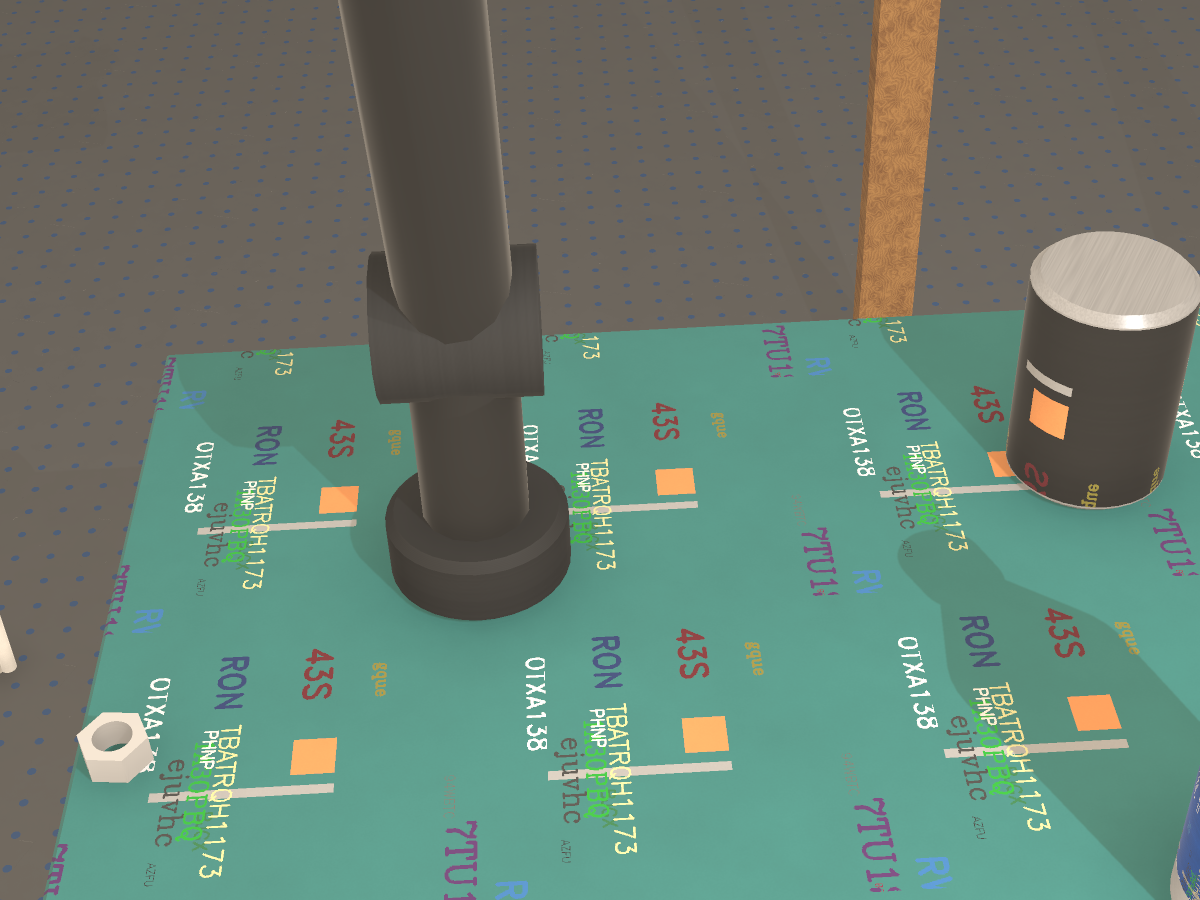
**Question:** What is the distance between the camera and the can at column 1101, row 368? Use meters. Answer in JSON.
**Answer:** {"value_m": 0.80}

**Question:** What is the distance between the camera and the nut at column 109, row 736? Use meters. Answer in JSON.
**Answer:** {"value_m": 0.76}

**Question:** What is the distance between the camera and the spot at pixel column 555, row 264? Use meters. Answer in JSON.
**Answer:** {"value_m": 2.44}

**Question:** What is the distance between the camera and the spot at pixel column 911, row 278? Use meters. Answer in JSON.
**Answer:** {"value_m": 2.05}

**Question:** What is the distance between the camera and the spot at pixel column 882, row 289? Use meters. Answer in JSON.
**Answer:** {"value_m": 2.06}

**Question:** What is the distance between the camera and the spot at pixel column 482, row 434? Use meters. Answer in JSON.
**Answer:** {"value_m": 0.77}

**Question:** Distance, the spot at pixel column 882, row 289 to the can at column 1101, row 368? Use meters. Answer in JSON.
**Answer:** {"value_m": 1.27}

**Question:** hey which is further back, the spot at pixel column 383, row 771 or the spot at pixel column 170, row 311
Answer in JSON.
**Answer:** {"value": "spot at pixel column 170, row 311"}

